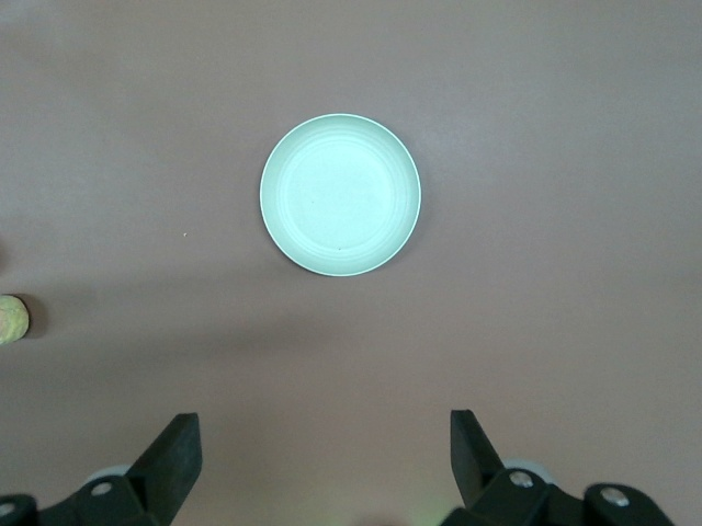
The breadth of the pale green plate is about 22.3 centimetres.
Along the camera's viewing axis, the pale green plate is 60.7 centimetres out.
